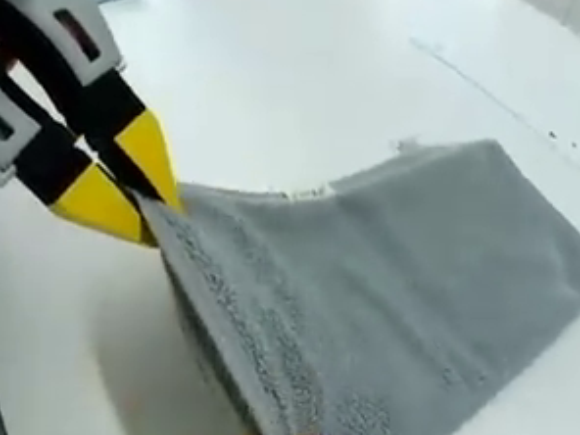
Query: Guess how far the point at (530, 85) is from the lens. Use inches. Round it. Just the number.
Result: 20
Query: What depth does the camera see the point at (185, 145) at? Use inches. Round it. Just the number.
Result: 14
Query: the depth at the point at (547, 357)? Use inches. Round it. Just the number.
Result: 9
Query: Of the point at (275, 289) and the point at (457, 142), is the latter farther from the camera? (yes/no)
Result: Yes
